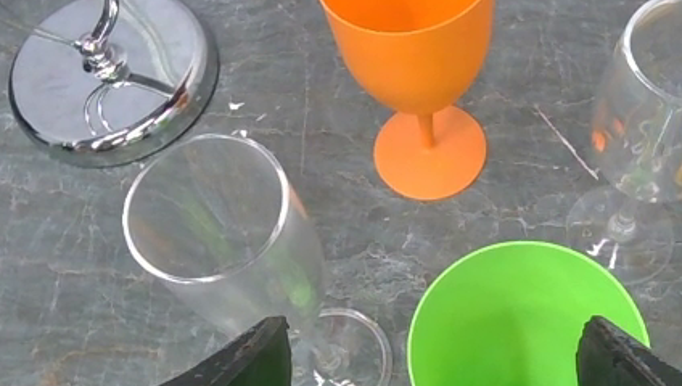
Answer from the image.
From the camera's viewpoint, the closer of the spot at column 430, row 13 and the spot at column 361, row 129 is the spot at column 430, row 13.
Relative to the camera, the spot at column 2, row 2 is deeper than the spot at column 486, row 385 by 0.282 m.
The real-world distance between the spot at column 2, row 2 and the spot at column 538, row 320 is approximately 0.506 m.
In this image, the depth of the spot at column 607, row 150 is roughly 0.303 m.
